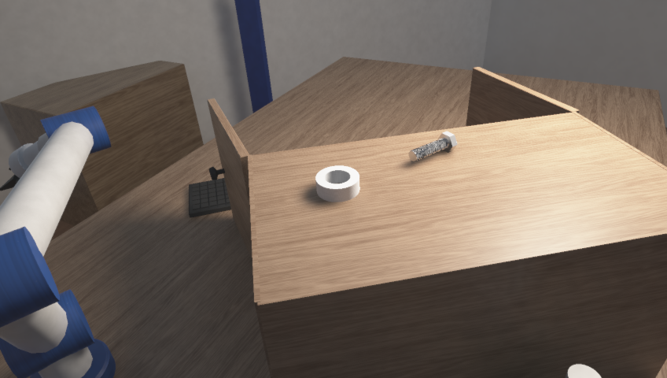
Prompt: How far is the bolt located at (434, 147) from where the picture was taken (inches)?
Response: About 23.2 inches

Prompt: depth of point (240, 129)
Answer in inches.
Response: About 54.1 inches

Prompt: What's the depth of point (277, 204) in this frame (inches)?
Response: About 20.8 inches

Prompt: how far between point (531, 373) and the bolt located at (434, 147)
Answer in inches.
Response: About 12.1 inches

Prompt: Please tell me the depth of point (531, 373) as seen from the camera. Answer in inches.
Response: About 21.5 inches

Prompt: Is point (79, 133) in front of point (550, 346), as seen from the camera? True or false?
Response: False

